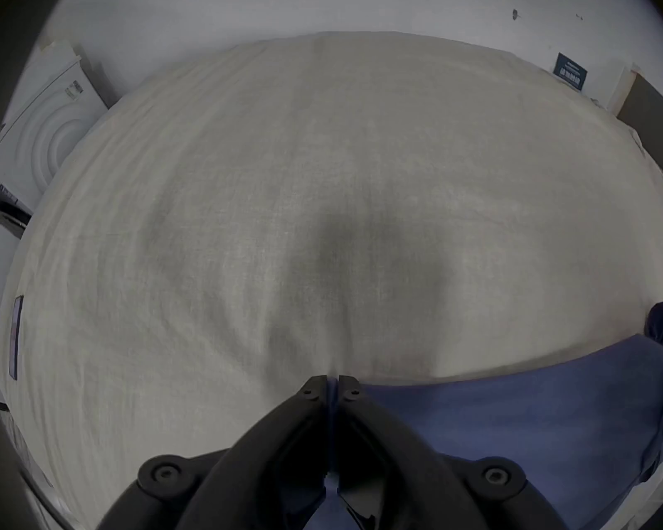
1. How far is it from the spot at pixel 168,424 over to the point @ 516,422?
That's roughly 212 mm.
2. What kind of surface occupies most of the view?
A beige, cloth-covered surface
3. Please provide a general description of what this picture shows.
A black gripper is positioned at a piece of blue fabric over a broad beige cloth-covered surface, with a white appliance-like object in the background.
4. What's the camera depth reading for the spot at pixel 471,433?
It's about 90 mm away.
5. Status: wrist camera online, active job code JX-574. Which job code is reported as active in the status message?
JX-574
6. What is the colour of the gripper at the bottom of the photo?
The gripper is black.
